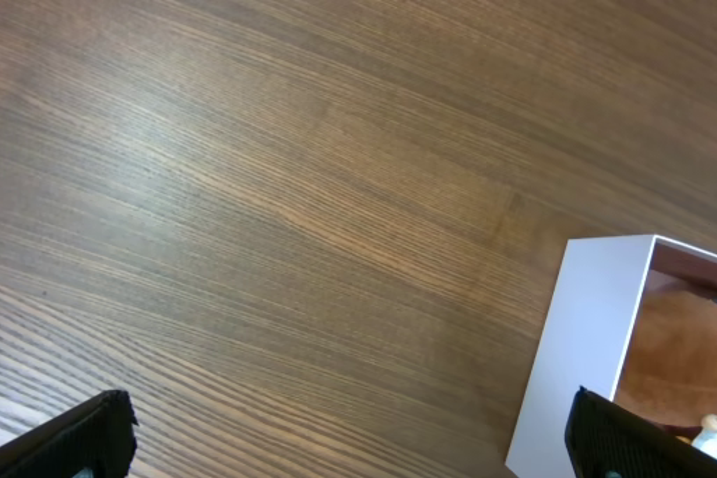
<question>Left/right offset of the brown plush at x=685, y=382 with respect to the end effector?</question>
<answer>Right by 8.6 inches.</answer>
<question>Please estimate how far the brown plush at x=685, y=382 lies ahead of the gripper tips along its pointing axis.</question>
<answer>6.2 inches.</answer>
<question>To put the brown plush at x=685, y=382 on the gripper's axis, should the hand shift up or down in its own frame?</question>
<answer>Down.</answer>
